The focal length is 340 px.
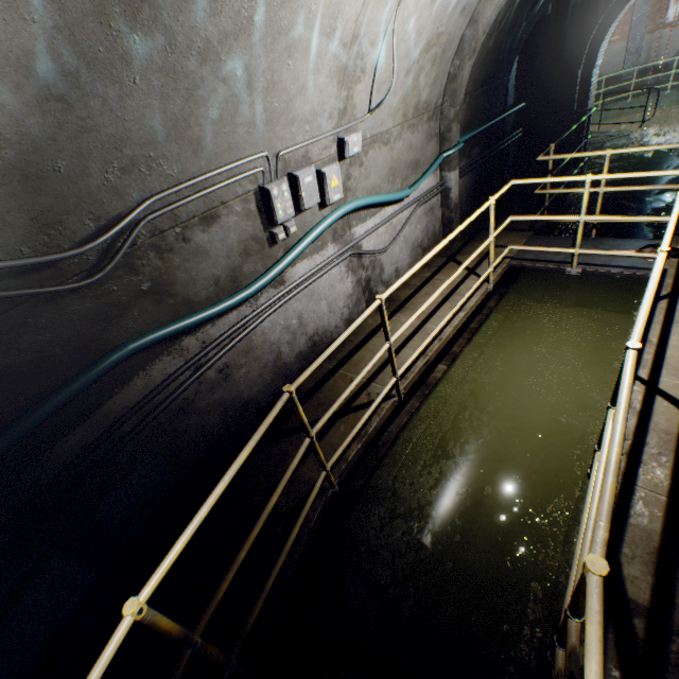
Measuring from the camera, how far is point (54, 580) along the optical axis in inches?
94.5

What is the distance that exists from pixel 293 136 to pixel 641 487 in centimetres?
416

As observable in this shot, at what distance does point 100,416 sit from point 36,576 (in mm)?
1087

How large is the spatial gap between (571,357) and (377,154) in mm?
3928

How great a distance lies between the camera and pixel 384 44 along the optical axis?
3.54 m

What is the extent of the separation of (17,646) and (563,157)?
25.4 ft

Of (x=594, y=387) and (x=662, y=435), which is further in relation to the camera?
(x=594, y=387)

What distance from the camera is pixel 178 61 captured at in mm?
2125

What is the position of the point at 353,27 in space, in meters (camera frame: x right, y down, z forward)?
(0.13, -2.80, 3.05)

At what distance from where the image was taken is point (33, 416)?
6.99 feet

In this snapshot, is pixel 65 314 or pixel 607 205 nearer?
pixel 65 314

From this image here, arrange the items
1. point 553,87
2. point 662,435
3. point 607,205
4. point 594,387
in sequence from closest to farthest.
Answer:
1. point 662,435
2. point 594,387
3. point 607,205
4. point 553,87

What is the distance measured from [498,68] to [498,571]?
25.7 ft

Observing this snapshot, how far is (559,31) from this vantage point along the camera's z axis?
8.51 metres

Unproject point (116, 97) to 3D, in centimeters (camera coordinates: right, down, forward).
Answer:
(-131, -142, 199)

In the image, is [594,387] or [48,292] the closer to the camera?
[48,292]

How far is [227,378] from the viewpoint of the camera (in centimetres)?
363

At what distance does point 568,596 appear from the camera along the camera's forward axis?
1881 millimetres

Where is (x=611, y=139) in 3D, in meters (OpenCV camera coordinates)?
(9.53, -7.00, 11.89)

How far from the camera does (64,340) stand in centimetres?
230

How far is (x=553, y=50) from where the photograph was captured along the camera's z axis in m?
8.68

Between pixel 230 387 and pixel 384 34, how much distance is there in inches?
156

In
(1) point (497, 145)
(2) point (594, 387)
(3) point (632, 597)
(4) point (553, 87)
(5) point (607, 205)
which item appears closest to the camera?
(3) point (632, 597)
